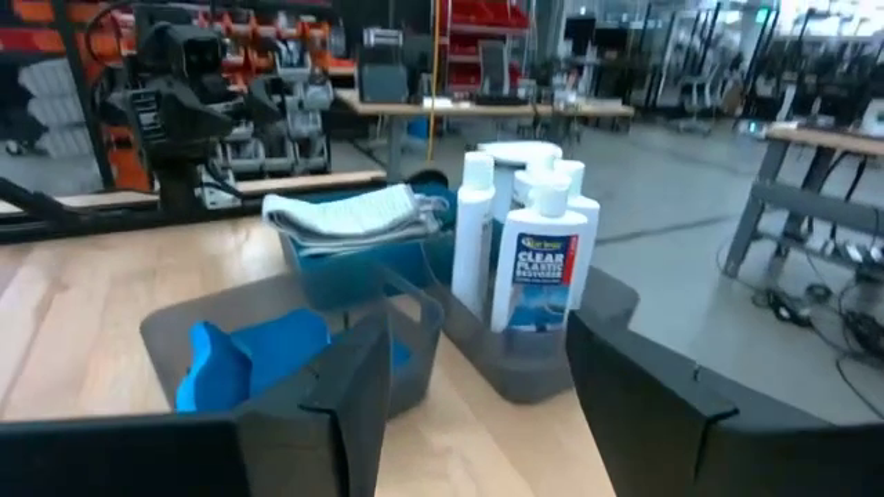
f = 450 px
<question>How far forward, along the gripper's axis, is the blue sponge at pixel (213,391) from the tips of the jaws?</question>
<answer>6.0 inches</answer>
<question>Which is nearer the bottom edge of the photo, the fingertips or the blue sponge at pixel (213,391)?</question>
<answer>the blue sponge at pixel (213,391)</answer>
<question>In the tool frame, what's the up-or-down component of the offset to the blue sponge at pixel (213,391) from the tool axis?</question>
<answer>down by 5.5 inches</answer>
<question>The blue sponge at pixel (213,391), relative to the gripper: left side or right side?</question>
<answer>left</answer>
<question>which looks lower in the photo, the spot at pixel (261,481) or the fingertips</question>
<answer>the spot at pixel (261,481)</answer>
